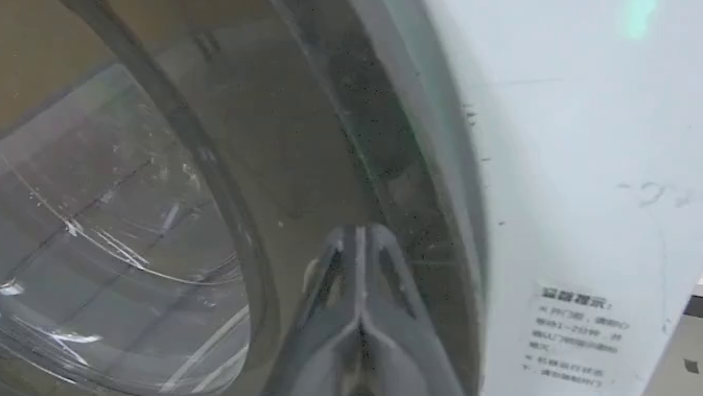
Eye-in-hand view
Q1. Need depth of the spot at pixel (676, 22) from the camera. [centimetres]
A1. about 11.7 centimetres

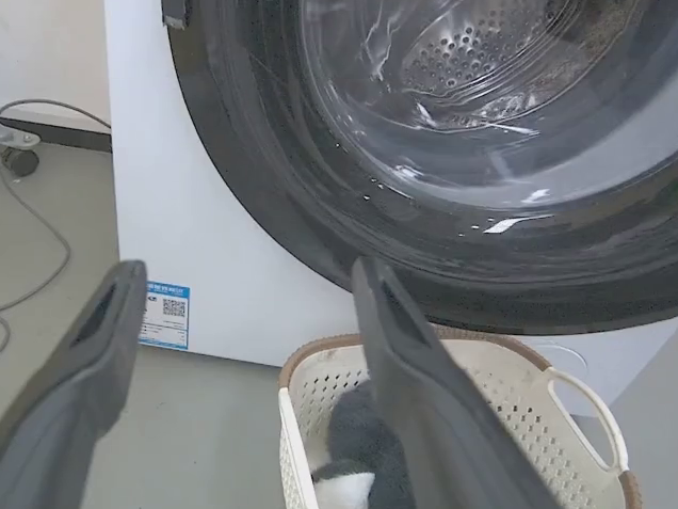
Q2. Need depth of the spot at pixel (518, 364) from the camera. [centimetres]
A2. about 59.7 centimetres

